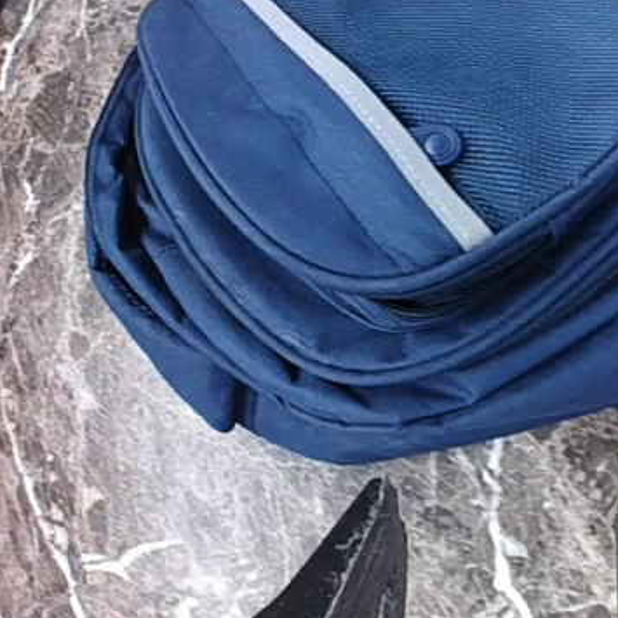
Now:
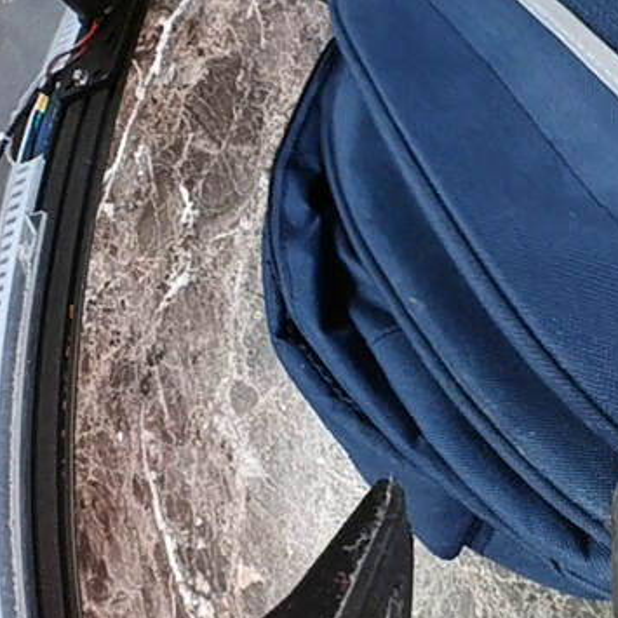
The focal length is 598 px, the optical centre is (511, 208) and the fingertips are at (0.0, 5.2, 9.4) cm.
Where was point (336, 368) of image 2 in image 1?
[131, 276]
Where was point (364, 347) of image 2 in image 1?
[151, 261]
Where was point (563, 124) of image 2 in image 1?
[258, 70]
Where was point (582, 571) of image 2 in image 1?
[298, 401]
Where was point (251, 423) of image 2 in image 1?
[85, 365]
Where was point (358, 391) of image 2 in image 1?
[145, 290]
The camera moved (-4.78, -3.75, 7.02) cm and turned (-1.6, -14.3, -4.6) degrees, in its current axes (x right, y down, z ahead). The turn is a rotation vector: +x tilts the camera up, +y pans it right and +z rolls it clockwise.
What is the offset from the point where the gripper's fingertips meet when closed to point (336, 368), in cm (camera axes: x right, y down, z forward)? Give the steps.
Same point in image 1: (131, 276)
Lens distortion: noticeable, but triangulation still works here
With the camera's turn undone = (131, 276) rotated by (1.6, 14.3, 4.6) degrees = (313, 231)
Parallax in y = 231 - 368 = -137 px
Pixels from centre = 231 - 208 = 23 px
Depth = (focal length · move down - pixels from centre · move ahead) / parallax = (598 · (-3.75) - 23 · 7.02) / (-137) = (-2242.5 - 161.46) / (-137) = -2403.96 / (-137) = 17.5 cm
Right of the camera ≈ -5.4 cm
Down from the camera ≈ 4.9 cm
Offset = (right, down, depth) - fingertips = (-5.4, 4.9, 17.5) - (0.0, 5.2, 9.4) = (-5.4, -0.3, 8.1) cm
Between the fingers? no
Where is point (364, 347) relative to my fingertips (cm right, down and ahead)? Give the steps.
Same point in image 1: (151, 261)
Lens distortion: noticeable, but triangulation still works here
With the camera's turn undone = (151, 261) rotated by (1.6, 14.3, 4.6) degrees = (329, 219)
Parallax in y = 219 - 347 = -128 px
Pixels from centre = 219 - 208 = 11 px
Depth = (focal length · move down - pixels from centre · move ahead) / parallax = (598 · (-3.75) - 11 · 7.02) / (-128) = (-2242.5 - 77.22) / (-128) = -2319.72 / (-128) = 18.1 cm
Right of the camera ≈ -4.6 cm
Down from the camera ≈ 4.4 cm
Offset = (right, down, depth) - fingertips = (-4.6, 4.4, 18.1) - (0.0, 5.2, 9.4) = (-4.6, -0.8, 8.7) cm
Between the fingers? no
